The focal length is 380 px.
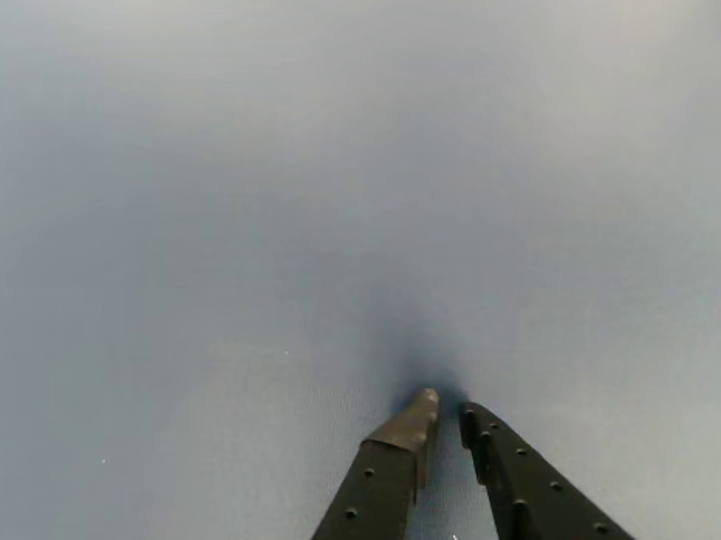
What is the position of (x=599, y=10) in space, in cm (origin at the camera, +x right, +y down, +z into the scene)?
(7.1, -7.8, 10.6)

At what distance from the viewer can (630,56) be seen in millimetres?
106

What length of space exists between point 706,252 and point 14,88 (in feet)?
0.726

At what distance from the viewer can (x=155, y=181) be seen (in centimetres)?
12.3

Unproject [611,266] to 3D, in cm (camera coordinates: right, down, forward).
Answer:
(7.7, -0.1, 11.1)

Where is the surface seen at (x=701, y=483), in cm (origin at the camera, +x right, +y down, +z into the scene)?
(10.8, 6.8, 11.3)

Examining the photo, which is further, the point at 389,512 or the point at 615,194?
the point at 615,194

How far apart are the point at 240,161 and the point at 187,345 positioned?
0.198 feet

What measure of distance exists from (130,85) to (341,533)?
5.32 inches

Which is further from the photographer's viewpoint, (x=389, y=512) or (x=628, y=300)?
(x=628, y=300)

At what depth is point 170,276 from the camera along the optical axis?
0.408 ft

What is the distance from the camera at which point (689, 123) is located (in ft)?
0.347

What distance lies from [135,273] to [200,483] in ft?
0.232

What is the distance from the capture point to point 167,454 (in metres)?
0.129

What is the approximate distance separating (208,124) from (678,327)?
0.158 meters

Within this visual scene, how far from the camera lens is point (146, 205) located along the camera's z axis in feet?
0.406

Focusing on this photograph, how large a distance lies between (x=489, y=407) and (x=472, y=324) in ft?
0.088

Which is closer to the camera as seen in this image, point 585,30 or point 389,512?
point 389,512

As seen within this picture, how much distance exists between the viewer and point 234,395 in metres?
0.125

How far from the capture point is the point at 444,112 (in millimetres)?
113

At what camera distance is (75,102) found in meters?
0.124
